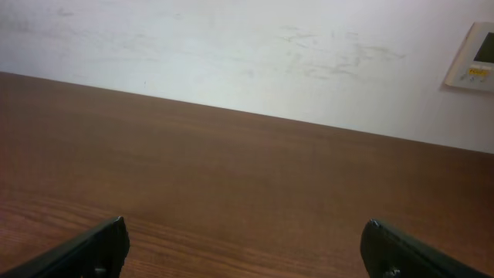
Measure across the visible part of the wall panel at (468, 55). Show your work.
Real size: about 11.6 cm
Edges: (468, 32), (468, 89)
Size in the image = 89 - 32 = 57 px
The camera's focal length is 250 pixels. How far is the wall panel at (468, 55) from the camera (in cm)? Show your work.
Depth = focal length * real size / size in the image = 250 * 11.6 / 57 = 50.9 cm
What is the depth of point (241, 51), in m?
0.572
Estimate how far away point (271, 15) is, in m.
0.532
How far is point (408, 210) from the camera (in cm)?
37.8
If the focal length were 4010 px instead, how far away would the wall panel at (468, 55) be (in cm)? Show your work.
Depth = focal length * real size / size in the image = 4010 * 11.6 / 57 = 816.1 cm
